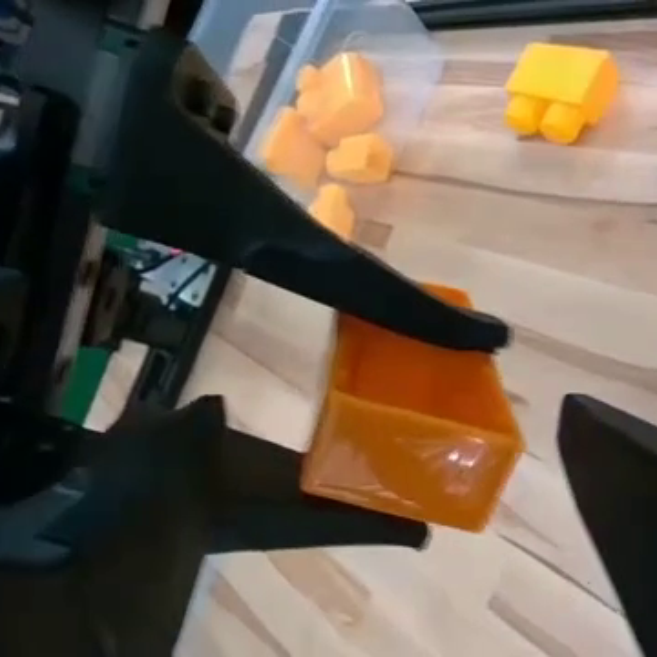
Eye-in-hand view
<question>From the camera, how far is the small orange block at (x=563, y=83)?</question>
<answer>40.0 cm</answer>
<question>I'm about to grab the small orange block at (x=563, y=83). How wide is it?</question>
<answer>7.2 cm</answer>
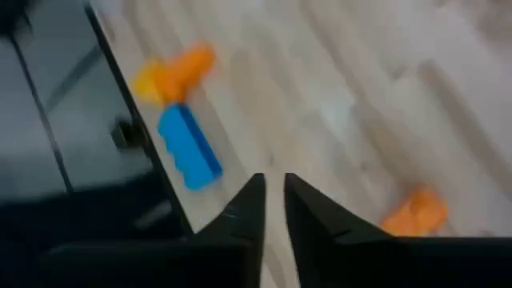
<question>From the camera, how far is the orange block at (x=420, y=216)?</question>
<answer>24.6 cm</answer>
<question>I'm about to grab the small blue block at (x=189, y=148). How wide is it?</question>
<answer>5.7 cm</answer>
